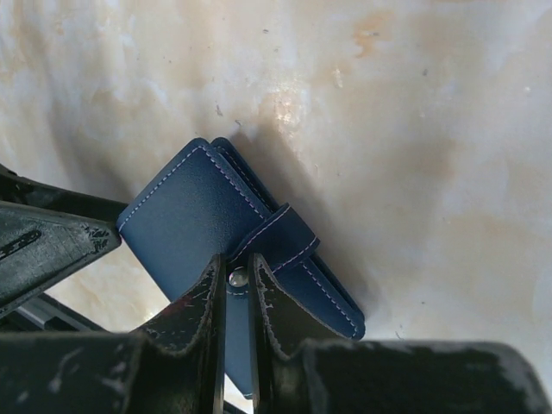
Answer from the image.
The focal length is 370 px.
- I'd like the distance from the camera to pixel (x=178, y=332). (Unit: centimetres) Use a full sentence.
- Pixel (x=178, y=332) appears at a camera distance of 7 centimetres.
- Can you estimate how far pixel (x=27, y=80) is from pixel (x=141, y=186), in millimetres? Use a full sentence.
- Pixel (x=27, y=80) lies at a distance from pixel (x=141, y=186) of about 122 millimetres.
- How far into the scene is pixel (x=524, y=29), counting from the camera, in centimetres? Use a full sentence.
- Pixel (x=524, y=29) lies at roughly 11 centimetres from the camera.
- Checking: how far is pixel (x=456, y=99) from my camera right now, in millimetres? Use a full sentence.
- Measured from the camera, pixel (x=456, y=99) is 123 millimetres away.
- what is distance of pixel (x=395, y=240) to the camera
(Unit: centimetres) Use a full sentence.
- Along the camera's viewing axis, pixel (x=395, y=240) is 15 centimetres out.
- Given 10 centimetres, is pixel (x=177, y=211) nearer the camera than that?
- No.
